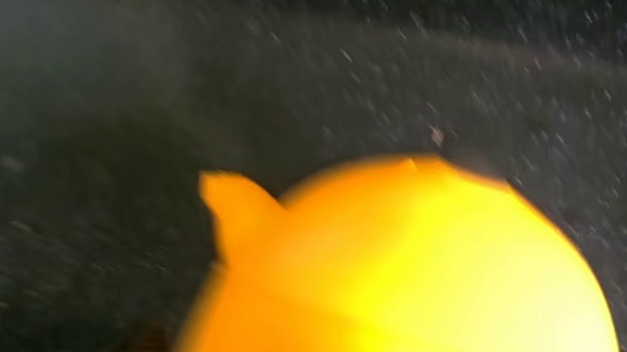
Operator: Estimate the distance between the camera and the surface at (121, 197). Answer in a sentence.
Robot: Along the camera's viewing axis, the surface at (121, 197) is 18.7 centimetres out.
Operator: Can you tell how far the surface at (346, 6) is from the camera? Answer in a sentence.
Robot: The distance between the lens and the surface at (346, 6) is 19.9 centimetres.
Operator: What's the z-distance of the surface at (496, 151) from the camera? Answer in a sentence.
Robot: In this image, the depth of the surface at (496, 151) is roughly 18.3 centimetres.
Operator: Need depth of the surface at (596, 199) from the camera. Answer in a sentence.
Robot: The distance between the camera and the surface at (596, 199) comes out to 17.7 centimetres.
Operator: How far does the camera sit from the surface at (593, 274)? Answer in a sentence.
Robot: In camera coordinates, the surface at (593, 274) has a depth of 16.9 centimetres.
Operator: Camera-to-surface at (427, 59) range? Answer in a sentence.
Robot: Measured from the camera, the surface at (427, 59) is 19.2 centimetres away.
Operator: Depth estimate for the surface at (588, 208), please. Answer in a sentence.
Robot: The z-distance from the camera to the surface at (588, 208) is 17.6 centimetres.
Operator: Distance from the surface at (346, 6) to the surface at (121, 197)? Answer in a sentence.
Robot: Taking depth into account, the surface at (121, 197) and the surface at (346, 6) are 11.6 centimetres apart.
